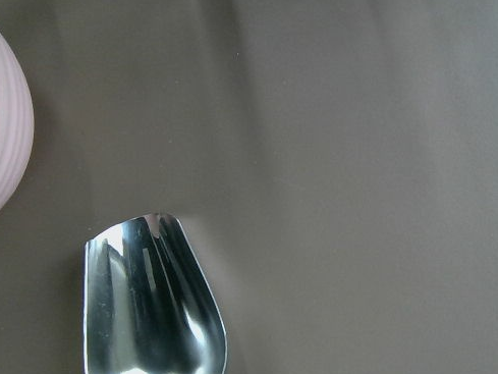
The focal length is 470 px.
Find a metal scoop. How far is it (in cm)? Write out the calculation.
Position in the image: (154, 346)
Opposite edges: (84, 341), (225, 341)
Span in pixels = 225 − 84 = 141 px
Real span ≈ 9.8 cm
Distance = focal length × real span ÷ span in pixels = 470 × 9.8 ÷ 141 = 32.7 cm
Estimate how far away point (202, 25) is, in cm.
35.8
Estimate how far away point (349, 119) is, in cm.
35.4
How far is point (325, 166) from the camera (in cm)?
35.3
